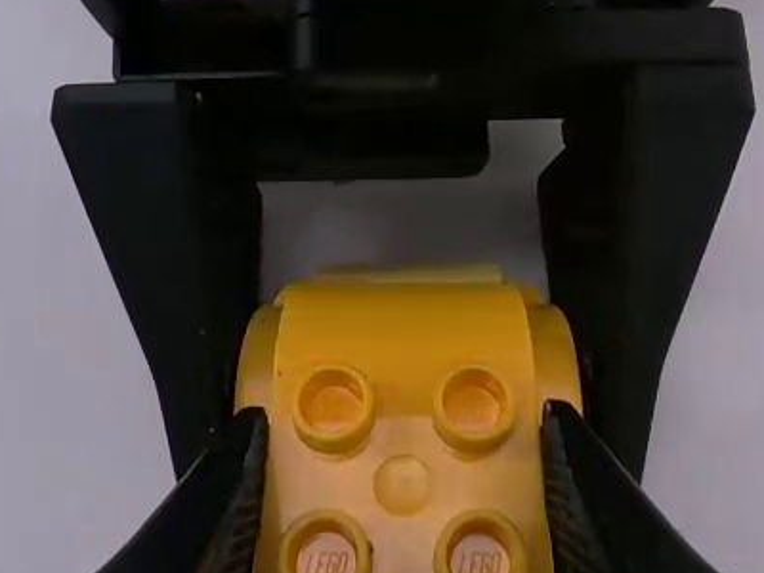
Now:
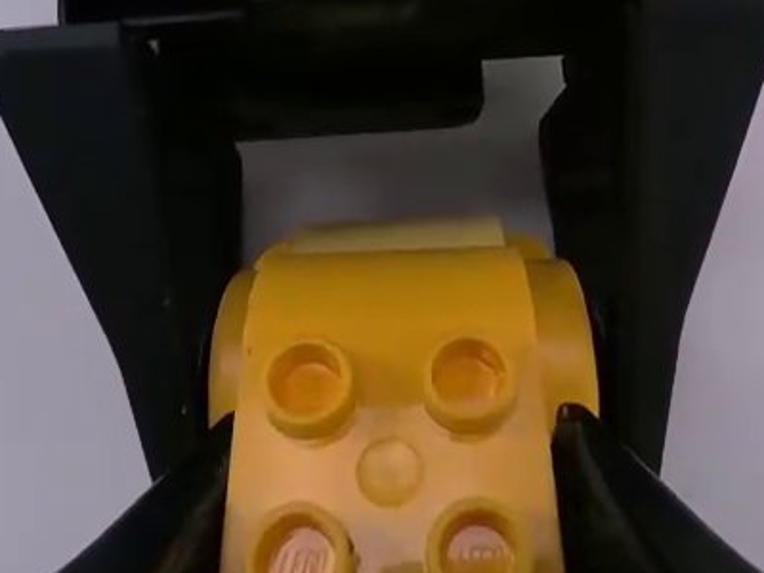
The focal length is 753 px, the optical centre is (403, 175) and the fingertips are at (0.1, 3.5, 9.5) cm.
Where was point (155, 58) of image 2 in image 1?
[200, 108]
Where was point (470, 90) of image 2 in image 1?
[479, 149]
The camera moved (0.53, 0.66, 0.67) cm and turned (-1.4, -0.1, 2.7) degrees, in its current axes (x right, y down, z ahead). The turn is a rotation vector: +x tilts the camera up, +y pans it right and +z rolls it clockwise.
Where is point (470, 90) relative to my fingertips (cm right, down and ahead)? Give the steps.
In image 1: (479, 149)
Lens distortion: small
Without the rotation = (479, 149) rotated by (1.4, 0.1, -2.7) degrees = (479, 127)
Disparity in y = 127 − 90 = 37 px
Pixels from centre = 127 − 175 = -48 px
Depth = (focal length × move down − pixels from centre × move ahead) / disparity = (753 × 0.66 − (-48) × 0.67) / 37 = (496.98 − (-32.16)) / 37 = 529.14 / 37 = 14.3 cm
Right of the camera = (x − centre x) × depth / focal length = (470 − 403) × 14.3 / 753 = 1.3 cm
Down from the camera = (y − centre y) × depth / focal length = (90 − 175) × 14.3 / 753 = -1.6 cm
From the fingertips = (right, down, depth) − fingertips = (1.3, -1.6, 14.3) − (0.1, 3.5, 9.5) = (1.2, -5.1, 4.8) cm
If I closed now, would that point be between the fingertips? no
